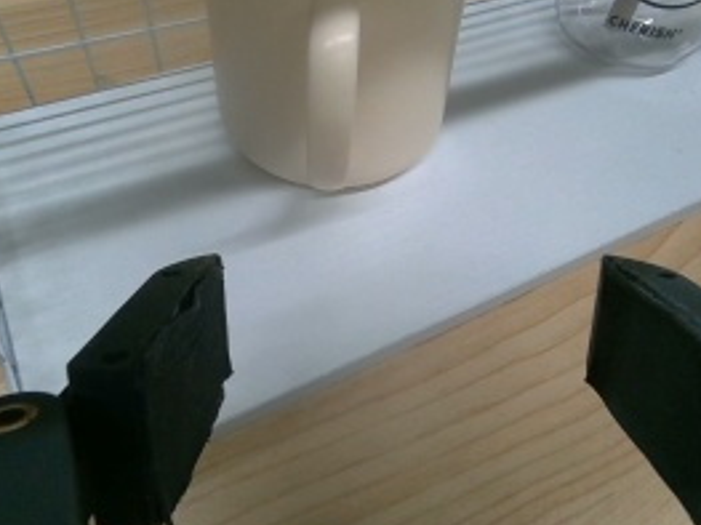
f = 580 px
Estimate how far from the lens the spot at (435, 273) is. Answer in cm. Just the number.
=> 19.1
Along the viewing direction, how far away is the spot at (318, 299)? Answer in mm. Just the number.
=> 182
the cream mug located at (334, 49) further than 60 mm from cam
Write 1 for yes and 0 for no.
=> 1
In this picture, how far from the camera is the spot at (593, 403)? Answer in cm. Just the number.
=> 18.4
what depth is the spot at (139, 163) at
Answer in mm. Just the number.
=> 210
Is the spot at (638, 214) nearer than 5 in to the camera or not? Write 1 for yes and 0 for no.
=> 0
